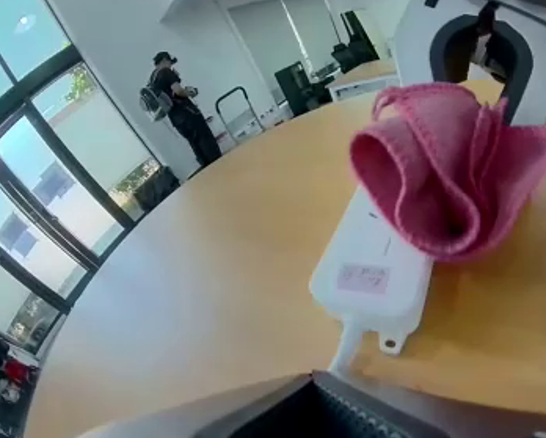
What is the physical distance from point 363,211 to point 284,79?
4.71 metres

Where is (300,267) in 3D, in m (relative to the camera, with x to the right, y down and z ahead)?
(0.021, 0.038, 0.184)

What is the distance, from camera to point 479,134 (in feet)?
0.22

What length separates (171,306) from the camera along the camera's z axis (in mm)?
227

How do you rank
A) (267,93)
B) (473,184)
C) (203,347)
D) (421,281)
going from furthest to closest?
1. (267,93)
2. (203,347)
3. (421,281)
4. (473,184)

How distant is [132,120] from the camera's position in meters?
3.09

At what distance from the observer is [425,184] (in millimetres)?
73

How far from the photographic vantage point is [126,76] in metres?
2.88

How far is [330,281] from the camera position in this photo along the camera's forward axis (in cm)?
11.8

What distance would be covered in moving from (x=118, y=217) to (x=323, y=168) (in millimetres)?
3603

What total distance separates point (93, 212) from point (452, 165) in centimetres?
379.6

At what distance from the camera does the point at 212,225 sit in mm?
319

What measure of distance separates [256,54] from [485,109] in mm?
5065

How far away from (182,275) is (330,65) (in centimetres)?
579.2

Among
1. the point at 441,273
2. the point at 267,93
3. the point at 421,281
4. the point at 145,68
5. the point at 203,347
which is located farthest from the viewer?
the point at 267,93

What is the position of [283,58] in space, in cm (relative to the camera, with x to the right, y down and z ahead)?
(11.6, -318.0, 438.1)

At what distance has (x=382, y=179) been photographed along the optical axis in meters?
0.09

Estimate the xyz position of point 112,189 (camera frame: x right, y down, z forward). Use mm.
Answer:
(-2238, -465, 3104)

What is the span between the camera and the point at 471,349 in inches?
3.21

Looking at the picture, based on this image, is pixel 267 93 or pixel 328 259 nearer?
pixel 328 259

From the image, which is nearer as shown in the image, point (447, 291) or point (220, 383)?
point (447, 291)

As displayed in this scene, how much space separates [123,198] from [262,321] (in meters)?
3.73

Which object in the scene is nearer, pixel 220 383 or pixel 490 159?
pixel 490 159
